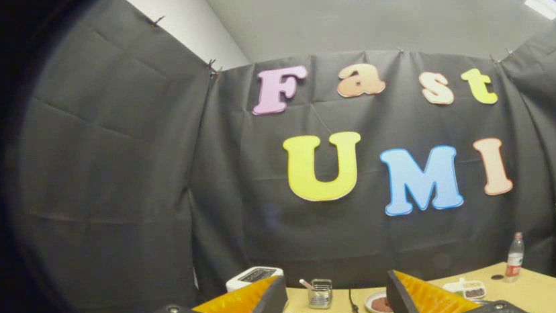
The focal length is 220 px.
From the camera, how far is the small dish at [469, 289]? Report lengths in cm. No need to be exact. 38
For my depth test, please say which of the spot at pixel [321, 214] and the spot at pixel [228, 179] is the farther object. spot at pixel [228, 179]
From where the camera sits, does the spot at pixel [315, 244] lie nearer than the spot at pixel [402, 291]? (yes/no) no
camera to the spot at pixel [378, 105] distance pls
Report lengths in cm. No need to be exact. 96
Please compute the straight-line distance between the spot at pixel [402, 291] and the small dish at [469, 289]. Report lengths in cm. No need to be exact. 78
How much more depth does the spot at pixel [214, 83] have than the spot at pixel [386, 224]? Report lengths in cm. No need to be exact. 59
